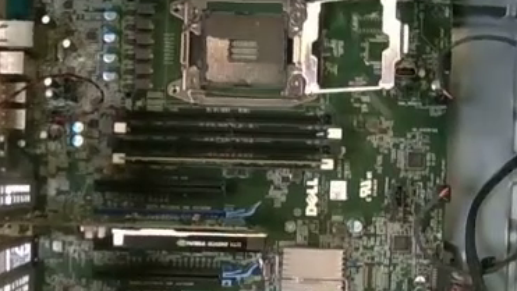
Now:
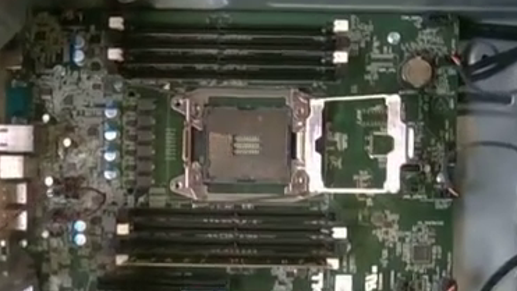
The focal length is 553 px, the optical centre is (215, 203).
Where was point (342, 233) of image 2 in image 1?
[337, 133]
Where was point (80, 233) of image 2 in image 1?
[77, 134]
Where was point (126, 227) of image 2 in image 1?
[123, 126]
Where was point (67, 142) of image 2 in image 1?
[66, 43]
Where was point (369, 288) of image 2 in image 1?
[364, 194]
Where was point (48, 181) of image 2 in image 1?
[47, 82]
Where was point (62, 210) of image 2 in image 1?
[60, 112]
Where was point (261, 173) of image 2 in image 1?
[257, 78]
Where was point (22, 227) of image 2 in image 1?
[21, 127]
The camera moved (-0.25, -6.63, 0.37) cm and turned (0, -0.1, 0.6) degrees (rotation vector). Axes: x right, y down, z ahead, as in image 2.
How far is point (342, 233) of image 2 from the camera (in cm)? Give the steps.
Match in image 1: (337, 133)
Lens distortion: small
Without the rotation = (337, 133) rotated by (0, 0.1, -0.6) degrees = (337, 132)
Shift in y = 132 - 233 = -101 px
Pixels from centre = 132 - 203 = -71 px
Depth = (focal length · move down - pixels from centre · move ahead) / shift = (553 · (-6.63) - (-71) · 0.37) / (-101) = (-3666.39 - (-26.27)) / (-101) = -3640.12 / (-101) = 36.0 cm
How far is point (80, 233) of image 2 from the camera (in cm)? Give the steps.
Match in image 1: (77, 134)
Lens distortion: small
Without the rotation = (77, 134) rotated by (0, 0.1, -0.6) degrees = (77, 135)
Shift in y = 135 - 233 = -98 px
Pixels from centre = 135 - 203 = -68 px
Depth = (focal length · move down - pixels from centre · move ahead) / shift = (553 · (-6.63) - (-68) · 0.37) / (-98) = (-3666.39 - (-25.16)) / (-98) = -3641.23 / (-98) = 37.2 cm
